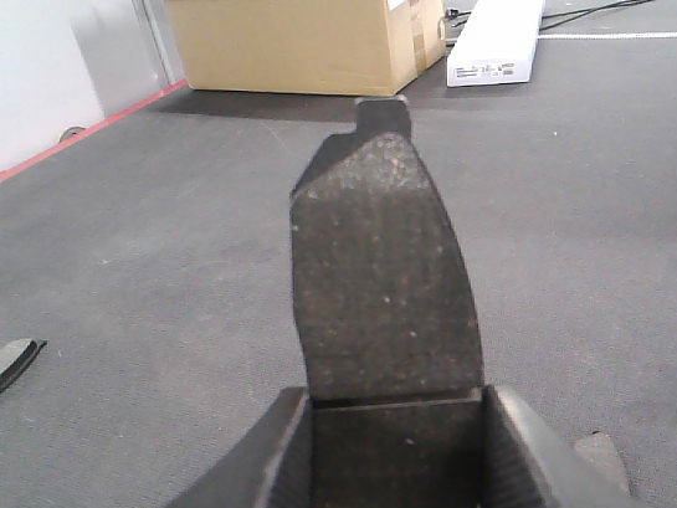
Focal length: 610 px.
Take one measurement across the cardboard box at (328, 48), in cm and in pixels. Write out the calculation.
Real size ≈ 51.2 cm
Edges: (178, 48), (445, 48)
Size in pixels = 445 - 178 = 267 px
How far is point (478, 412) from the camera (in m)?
0.118
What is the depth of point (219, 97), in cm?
118.1
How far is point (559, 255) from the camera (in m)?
0.596
